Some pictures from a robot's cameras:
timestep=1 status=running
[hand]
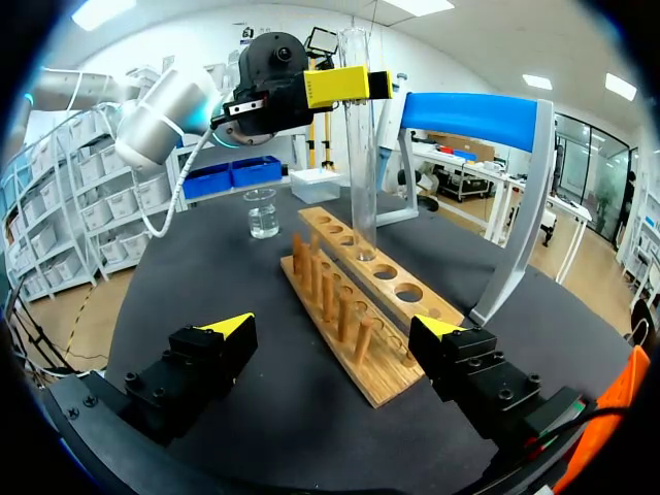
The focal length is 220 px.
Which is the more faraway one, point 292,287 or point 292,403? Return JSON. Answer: {"result": "point 292,287"}
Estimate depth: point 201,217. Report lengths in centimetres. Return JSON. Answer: {"result_cm": 52.2}
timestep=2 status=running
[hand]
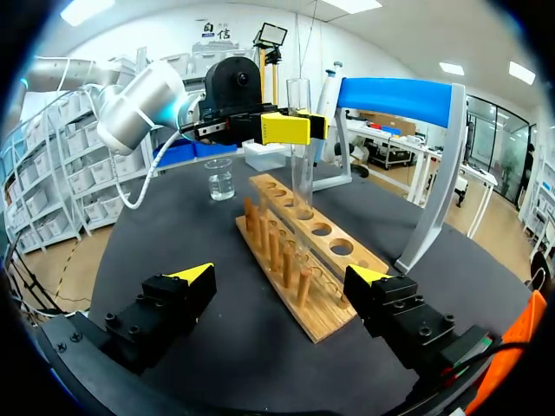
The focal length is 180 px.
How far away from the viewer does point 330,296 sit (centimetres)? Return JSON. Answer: {"result_cm": 18.1}
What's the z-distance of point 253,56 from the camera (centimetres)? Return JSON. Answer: {"result_cm": 138.6}
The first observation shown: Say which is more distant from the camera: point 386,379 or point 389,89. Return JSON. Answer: {"result": "point 386,379"}
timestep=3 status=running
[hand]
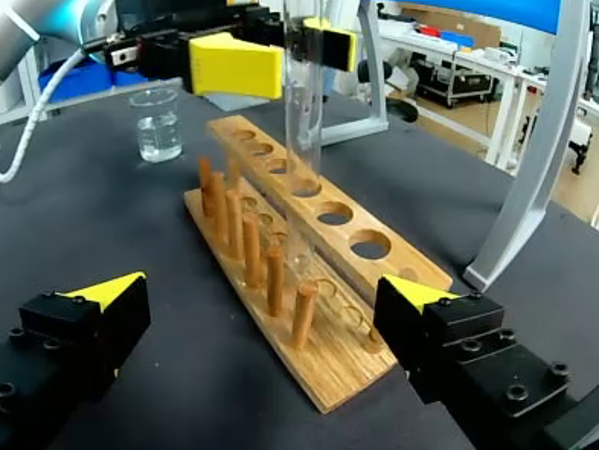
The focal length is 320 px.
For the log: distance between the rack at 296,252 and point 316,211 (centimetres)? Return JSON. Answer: {"result_cm": 5.3}
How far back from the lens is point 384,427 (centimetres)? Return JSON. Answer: {"result_cm": 16.1}
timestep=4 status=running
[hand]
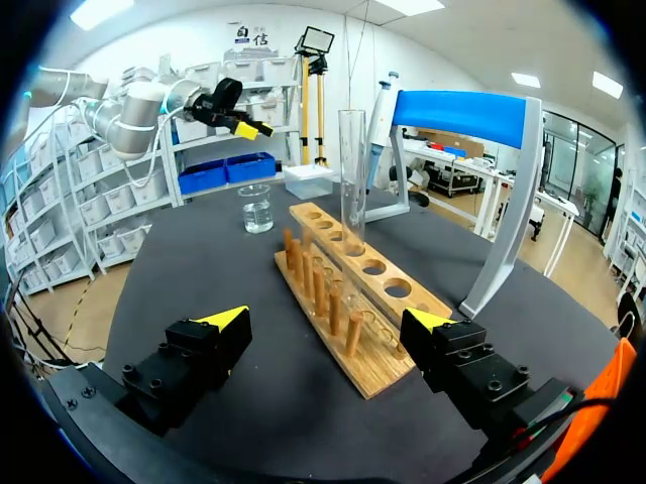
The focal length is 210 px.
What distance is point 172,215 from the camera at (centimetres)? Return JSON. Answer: {"result_cm": 51.6}
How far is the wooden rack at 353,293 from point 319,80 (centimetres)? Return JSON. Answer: {"result_cm": 210.7}
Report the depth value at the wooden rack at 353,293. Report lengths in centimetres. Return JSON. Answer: {"result_cm": 22.5}
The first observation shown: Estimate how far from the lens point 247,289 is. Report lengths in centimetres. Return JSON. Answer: {"result_cm": 28.1}
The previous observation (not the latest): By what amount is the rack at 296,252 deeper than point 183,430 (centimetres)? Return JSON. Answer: {"result_cm": 7.7}
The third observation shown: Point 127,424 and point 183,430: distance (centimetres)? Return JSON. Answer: {"result_cm": 3.5}
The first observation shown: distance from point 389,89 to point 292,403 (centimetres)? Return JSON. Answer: {"result_cm": 25.8}
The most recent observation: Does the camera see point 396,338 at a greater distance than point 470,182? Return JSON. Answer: {"result": false}
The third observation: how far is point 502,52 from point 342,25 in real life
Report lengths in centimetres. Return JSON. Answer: {"result_cm": 160.8}
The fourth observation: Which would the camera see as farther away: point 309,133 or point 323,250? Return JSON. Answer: {"result": "point 309,133"}
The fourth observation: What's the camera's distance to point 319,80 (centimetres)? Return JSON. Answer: {"result_cm": 164.6}
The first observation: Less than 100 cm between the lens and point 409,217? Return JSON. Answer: {"result": true}
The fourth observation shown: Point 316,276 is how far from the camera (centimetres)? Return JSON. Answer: {"result_cm": 19.4}
